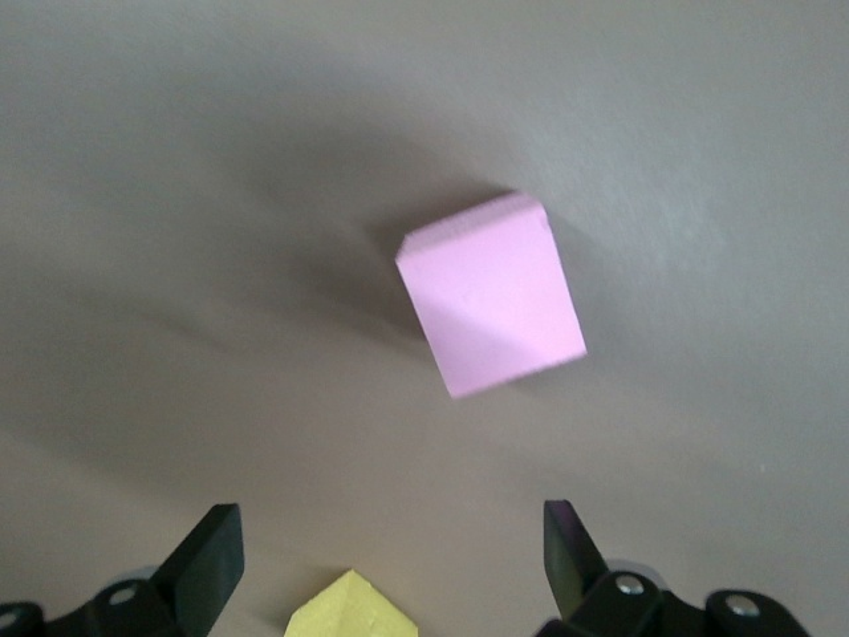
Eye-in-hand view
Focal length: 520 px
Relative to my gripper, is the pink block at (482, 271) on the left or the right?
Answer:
Right
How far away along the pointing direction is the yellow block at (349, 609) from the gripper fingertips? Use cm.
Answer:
Around 11.8cm
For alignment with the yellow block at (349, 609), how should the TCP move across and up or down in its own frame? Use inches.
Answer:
Left by 1.3in / down by 4.8in
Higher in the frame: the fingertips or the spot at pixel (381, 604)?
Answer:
The fingertips
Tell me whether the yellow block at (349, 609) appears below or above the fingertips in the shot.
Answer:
Below
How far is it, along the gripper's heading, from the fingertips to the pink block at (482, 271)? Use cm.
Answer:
Around 4.3cm
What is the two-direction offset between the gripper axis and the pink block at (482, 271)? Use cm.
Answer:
Right by 3.2cm / up by 7.4cm
